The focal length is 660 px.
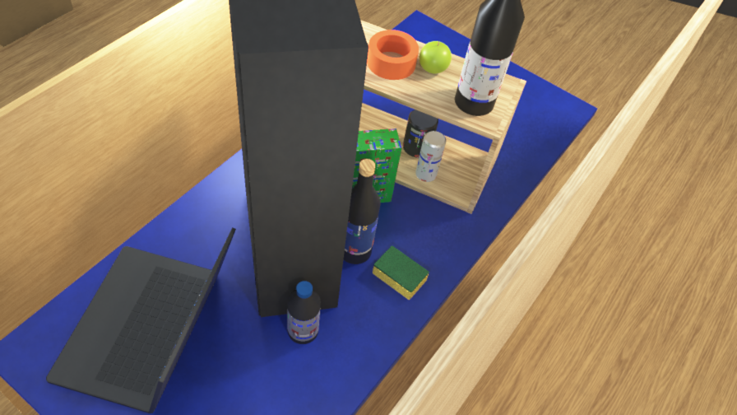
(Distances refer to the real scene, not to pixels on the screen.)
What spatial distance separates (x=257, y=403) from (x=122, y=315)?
333 mm

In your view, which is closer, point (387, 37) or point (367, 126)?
point (387, 37)

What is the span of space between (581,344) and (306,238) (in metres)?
1.52

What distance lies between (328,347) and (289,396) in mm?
128

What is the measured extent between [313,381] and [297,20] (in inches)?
29.13

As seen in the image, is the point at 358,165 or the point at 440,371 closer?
the point at 440,371

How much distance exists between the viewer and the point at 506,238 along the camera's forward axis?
2589 mm

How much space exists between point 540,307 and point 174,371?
4.966ft

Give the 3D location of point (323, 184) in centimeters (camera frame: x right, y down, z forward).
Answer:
(-7.2, -3.8, 105.4)

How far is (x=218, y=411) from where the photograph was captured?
125.4 cm

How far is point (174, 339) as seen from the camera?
1.32m

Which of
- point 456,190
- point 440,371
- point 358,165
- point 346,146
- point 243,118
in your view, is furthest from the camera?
point 456,190

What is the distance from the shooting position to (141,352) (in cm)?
129.7

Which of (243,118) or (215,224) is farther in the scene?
(215,224)

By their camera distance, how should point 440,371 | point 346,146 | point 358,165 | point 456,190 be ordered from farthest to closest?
point 456,190
point 358,165
point 346,146
point 440,371

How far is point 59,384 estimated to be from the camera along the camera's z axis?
4.084 ft

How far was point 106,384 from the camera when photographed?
1.25 metres

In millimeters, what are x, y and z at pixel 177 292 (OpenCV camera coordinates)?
(-401, 179, 1380)

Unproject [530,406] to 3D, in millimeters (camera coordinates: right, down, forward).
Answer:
(541, 661, 2189)

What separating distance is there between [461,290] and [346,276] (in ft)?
3.47

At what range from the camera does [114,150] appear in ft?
5.54

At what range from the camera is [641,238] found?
2.65 m

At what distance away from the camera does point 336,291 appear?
134.9 centimetres
